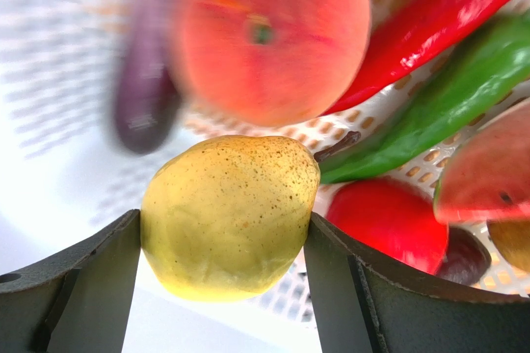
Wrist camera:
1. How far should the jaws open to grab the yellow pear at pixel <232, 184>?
0.068 m
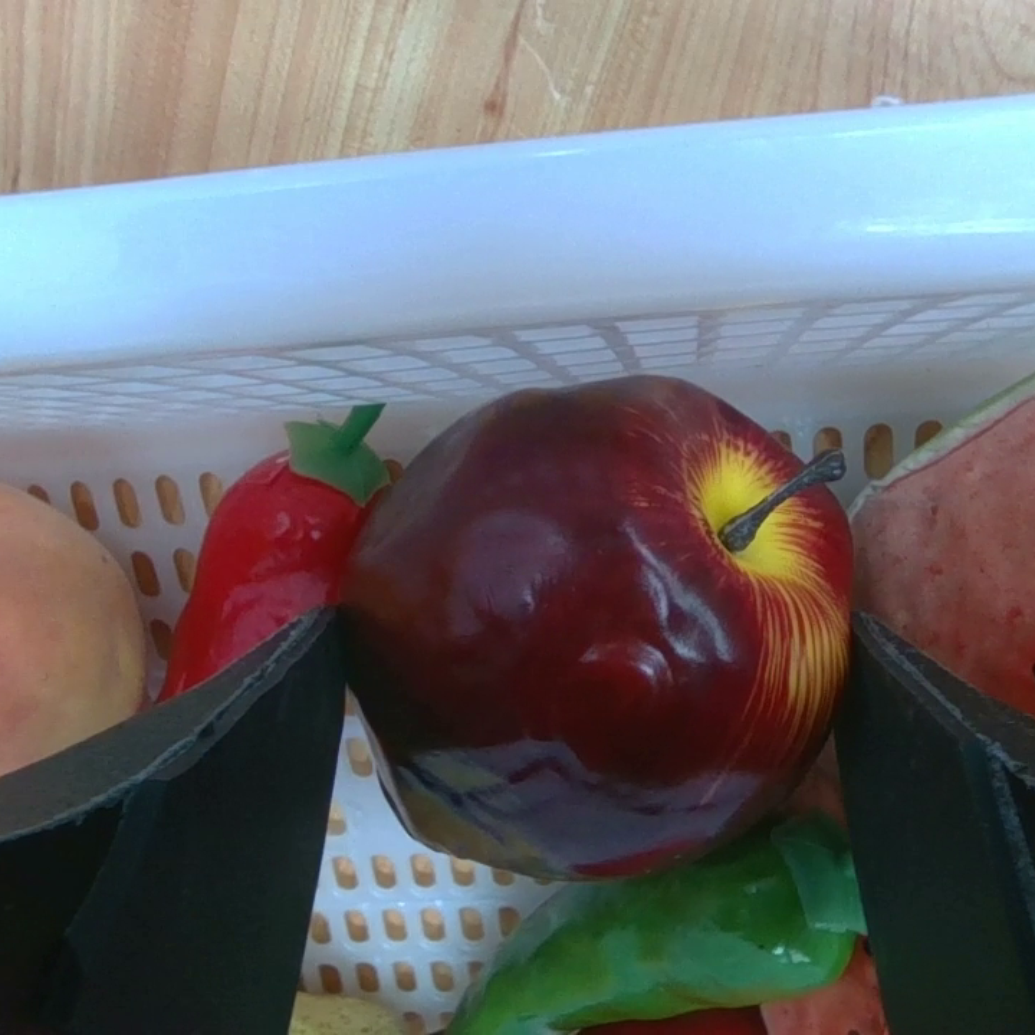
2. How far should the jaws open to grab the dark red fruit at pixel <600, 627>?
0.070 m
